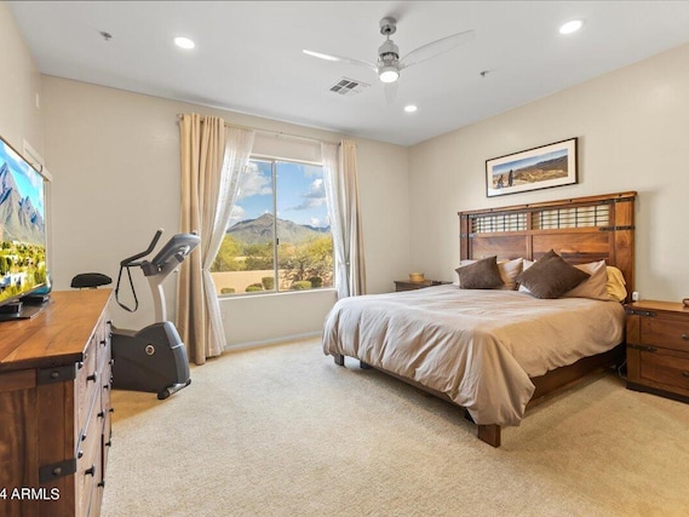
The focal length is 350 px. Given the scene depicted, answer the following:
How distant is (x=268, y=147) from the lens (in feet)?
15.2

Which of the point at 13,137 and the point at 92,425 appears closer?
the point at 92,425

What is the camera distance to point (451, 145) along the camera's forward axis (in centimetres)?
511

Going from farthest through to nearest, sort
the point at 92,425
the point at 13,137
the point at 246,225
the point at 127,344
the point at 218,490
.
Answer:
the point at 246,225 → the point at 127,344 → the point at 13,137 → the point at 218,490 → the point at 92,425

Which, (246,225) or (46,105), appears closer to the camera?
(46,105)

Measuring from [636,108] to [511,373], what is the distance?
9.74ft

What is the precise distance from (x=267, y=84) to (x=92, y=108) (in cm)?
176

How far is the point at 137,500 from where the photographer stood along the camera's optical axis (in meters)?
1.78

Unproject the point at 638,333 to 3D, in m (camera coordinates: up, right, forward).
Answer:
(-0.63, 2.46, 2.81)

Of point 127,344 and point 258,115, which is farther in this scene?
point 258,115

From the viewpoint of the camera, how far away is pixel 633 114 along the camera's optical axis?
127 inches

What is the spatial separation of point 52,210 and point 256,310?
2274 mm

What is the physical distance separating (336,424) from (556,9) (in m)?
3.35

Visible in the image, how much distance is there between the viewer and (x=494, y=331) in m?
2.18

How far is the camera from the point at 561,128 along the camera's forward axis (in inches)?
149

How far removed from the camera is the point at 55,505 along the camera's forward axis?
962 millimetres

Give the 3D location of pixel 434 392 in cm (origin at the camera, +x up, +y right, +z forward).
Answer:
(-99, 67, 255)

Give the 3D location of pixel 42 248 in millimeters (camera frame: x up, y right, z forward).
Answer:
(59, -1832, 2212)

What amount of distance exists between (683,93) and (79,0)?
4.77 m

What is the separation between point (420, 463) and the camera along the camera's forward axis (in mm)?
1988

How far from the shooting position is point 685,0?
233 centimetres

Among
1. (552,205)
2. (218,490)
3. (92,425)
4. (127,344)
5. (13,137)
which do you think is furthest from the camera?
(552,205)

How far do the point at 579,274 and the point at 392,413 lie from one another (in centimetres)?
227
